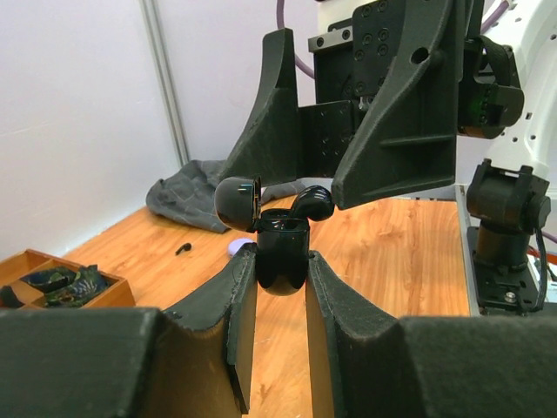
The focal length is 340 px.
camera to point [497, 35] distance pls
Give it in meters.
Approximately 0.308 m.
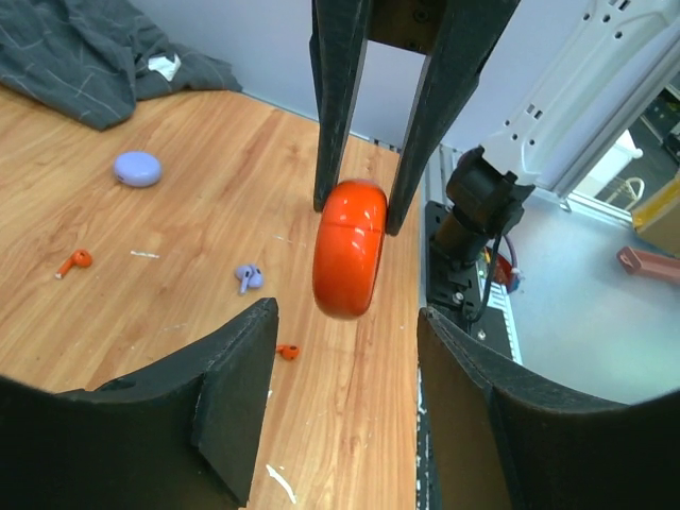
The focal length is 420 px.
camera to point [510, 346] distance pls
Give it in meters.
Approximately 0.483 m.
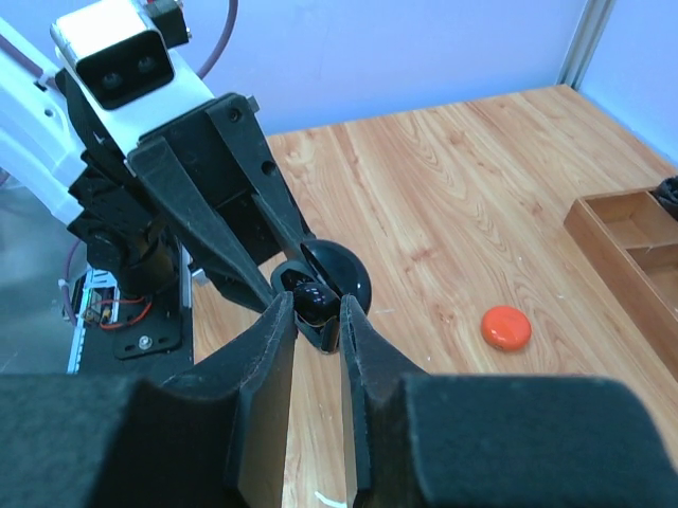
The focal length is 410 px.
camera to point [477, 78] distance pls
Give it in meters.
Approximately 0.760 m.
